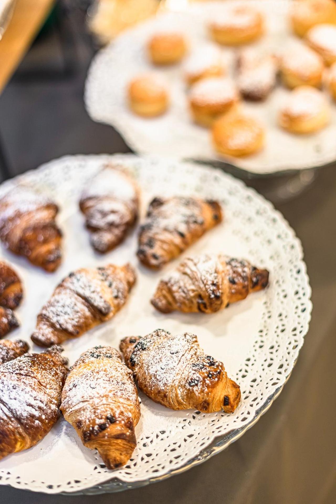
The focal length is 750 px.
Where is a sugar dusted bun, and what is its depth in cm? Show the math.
Pixel: (304, 111)
Endpoints: (279, 125), (325, 99)
Size in the image = √((325 - 279)² + (125 - 99)²) = 53 px
Real size ≈ 6.6 cm
Distance from the camera = focal length · real size / size in the image = 750 · 6.6 / 53 = 93.4 cm
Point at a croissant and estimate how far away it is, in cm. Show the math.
Pixel: (179, 372)
Endpoints: (121, 342), (237, 403)
Size in the image = √((237 - 121)² + (403 - 342)²) = 131 px
Real size ≈ 11.9 cm
Distance from the camera = focal length · real size / size in the image = 750 · 11.9 / 131 = 68.1 cm
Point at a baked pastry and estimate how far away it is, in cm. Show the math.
Pixel: (103, 404)
Endpoints: (92, 348), (116, 467)
Size in the image = √((116 - 92)² + (467 - 348)²) = 121 px
Real size ≈ 10.6 cm
Distance from the camera = focal length · real size / size in the image = 750 · 10.6 / 121 = 65.7 cm
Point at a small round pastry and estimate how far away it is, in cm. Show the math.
Pixel: (236, 25)
Endpoints: (209, 30), (263, 21)
Size in the image = √((263 - 209)² + (30 - 21)²) = 55 px
Real size ≈ 7.7 cm
Distance from the camera = focal length · real size / size in the image = 750 · 7.7 / 55 = 105.0 cm
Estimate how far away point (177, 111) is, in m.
1.003
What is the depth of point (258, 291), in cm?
76.3
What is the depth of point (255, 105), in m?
1.002
